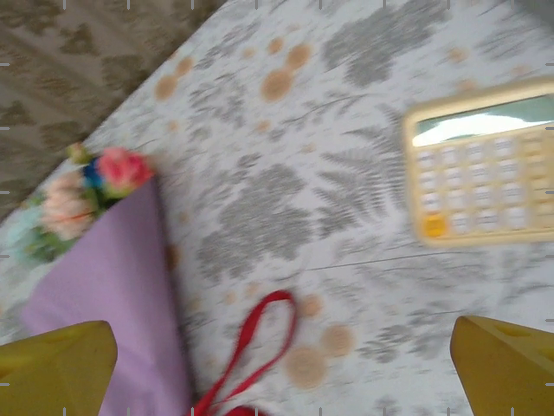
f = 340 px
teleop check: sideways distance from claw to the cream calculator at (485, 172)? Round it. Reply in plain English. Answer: Just about 16 cm to the right.
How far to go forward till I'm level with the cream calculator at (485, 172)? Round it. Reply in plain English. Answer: Around 18 cm to go.
